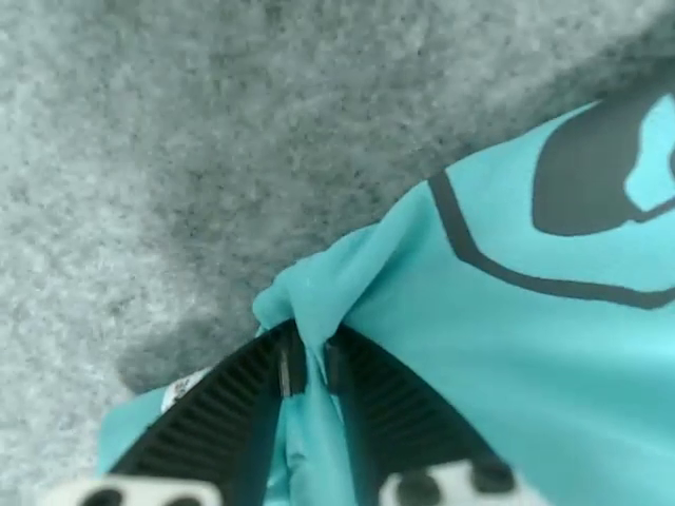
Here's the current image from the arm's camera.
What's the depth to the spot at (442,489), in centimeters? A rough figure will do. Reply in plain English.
From where the picture was taken, the spot at (442,489) is about 7 cm away.
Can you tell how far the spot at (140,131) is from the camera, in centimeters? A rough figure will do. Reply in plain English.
The range from the camera to the spot at (140,131) is 10 cm.
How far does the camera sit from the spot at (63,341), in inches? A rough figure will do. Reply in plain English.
The distance between the lens and the spot at (63,341) is 5 in.
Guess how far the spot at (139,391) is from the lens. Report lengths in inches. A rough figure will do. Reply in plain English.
From where the picture was taken, the spot at (139,391) is about 5 in away.
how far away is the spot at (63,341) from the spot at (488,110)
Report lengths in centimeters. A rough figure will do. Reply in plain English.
Between the spot at (488,110) and the spot at (63,341), the distance is 12 cm.
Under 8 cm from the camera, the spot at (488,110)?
no
